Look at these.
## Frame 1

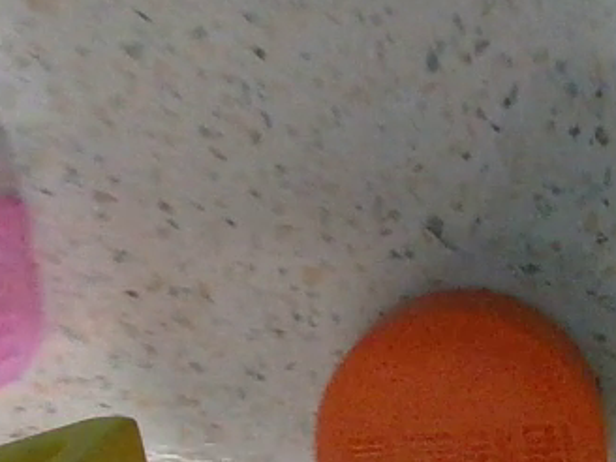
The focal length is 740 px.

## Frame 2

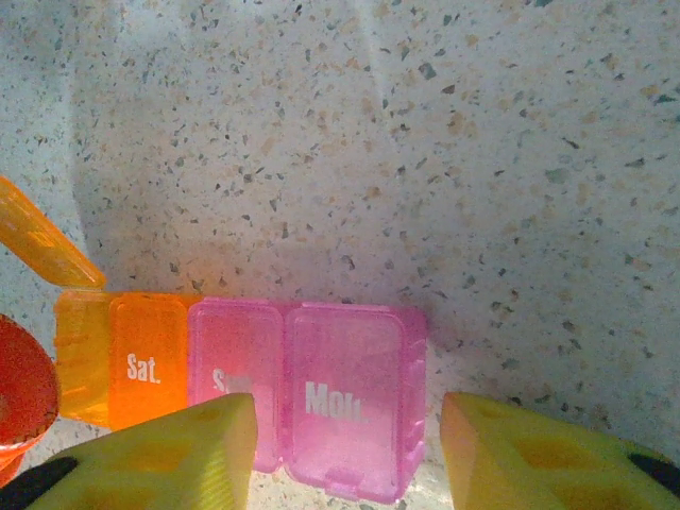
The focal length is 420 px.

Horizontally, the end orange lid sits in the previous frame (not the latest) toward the right.
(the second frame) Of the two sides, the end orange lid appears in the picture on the left.
